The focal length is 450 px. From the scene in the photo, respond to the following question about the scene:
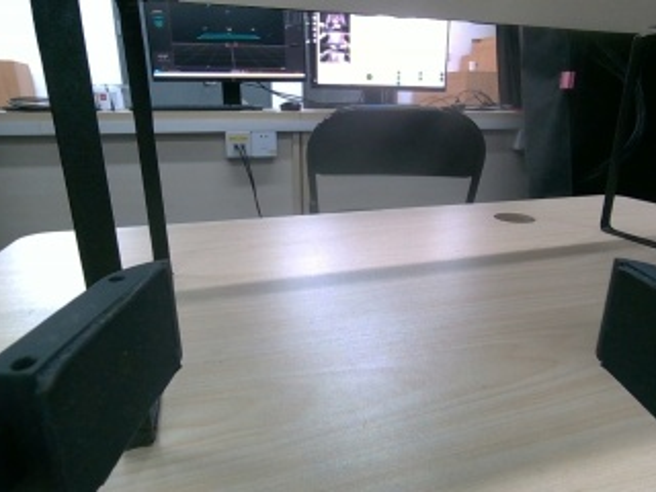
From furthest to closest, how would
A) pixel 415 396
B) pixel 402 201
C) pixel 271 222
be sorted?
pixel 402 201
pixel 271 222
pixel 415 396

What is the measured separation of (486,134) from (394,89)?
0.434 m

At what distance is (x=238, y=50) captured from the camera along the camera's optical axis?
1.751 m

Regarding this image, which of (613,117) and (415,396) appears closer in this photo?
(415,396)

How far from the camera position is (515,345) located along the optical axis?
0.910 ft

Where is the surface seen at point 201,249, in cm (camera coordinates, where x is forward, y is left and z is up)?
(45.3, 12.7, -0.3)

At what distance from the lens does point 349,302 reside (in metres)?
0.335

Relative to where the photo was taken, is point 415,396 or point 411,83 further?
point 411,83

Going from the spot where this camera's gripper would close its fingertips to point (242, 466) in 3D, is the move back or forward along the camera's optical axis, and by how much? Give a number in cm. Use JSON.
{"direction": "forward", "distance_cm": 7.1}

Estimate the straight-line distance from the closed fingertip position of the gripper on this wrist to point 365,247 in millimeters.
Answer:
350

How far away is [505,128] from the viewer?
181.8 centimetres

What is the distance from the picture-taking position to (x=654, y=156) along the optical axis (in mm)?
1352

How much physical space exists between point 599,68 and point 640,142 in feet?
0.897

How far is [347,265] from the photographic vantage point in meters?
0.412

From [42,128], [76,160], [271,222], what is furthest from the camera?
[42,128]

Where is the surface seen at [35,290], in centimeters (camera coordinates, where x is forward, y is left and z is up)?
(35.7, 23.1, -3.5)

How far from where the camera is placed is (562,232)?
0.525 metres

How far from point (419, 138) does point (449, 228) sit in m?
0.598

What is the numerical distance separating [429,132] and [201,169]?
0.807 meters

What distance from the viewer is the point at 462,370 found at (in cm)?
25.1

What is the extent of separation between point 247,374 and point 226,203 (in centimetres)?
137.6

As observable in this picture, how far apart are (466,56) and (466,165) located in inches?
95.52

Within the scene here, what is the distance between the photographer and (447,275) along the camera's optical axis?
0.388 metres

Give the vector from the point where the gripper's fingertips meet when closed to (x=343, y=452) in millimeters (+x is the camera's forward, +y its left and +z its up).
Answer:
(79, 8, -82)

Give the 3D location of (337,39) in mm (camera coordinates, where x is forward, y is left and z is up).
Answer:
(1784, -38, 830)

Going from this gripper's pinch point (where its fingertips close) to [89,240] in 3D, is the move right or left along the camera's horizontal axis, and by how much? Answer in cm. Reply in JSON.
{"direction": "left", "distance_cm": 10.0}

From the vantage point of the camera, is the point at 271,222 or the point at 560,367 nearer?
the point at 560,367
